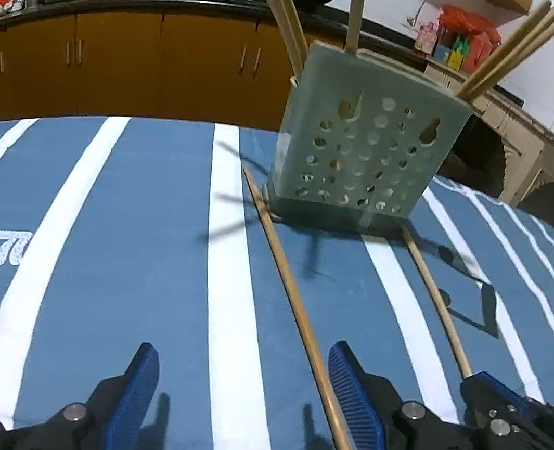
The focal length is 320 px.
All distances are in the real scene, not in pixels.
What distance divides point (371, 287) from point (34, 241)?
24.8 cm

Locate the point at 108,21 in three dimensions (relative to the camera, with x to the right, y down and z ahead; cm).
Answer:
(-63.9, -86.2, 97.3)

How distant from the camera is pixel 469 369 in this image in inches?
7.31

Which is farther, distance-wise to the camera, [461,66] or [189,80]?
[461,66]

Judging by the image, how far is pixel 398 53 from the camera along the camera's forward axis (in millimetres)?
1234

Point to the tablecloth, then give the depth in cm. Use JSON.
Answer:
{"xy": [90, 294], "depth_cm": 16.2}

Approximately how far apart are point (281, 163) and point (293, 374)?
0.492 feet

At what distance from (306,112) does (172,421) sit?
0.637ft

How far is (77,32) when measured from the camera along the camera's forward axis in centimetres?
96.0

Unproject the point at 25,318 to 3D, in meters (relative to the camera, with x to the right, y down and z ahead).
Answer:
(-0.143, 0.049, 0.135)

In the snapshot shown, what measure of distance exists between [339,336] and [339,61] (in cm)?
16.8

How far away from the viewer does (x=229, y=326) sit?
0.172 metres

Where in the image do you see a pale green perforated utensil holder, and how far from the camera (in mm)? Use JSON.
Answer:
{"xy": [366, 153], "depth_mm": 225}

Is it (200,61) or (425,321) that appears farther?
(200,61)

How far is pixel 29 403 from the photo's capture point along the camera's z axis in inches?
4.01

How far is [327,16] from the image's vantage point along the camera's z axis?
1.549m

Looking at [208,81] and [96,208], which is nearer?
[96,208]

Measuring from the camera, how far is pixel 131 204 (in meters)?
0.229

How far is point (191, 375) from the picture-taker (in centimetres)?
14.4
